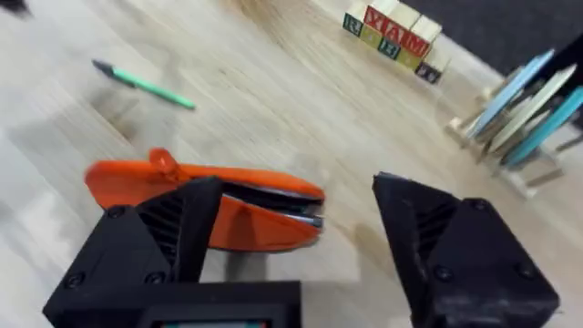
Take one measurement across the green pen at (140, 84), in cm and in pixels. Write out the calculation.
Actual size ≈ 14.4 cm
Endpoints: (93, 63), (193, 108)
Size in the image = √((193 − 93)² + (108 − 63)²) = 110 px
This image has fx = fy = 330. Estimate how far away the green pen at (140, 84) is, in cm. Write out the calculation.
Depth = focal length × actual size ÷ size in the image = 330 × 14.4 ÷ 110 = 43.2 cm
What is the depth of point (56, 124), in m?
0.401
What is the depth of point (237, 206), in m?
0.296
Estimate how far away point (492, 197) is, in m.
0.401
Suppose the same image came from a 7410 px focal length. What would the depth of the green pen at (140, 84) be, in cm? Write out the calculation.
Depth = focal length × actual size ÷ size in the image = 7410 × 14.4 ÷ 110 = 970.0 cm
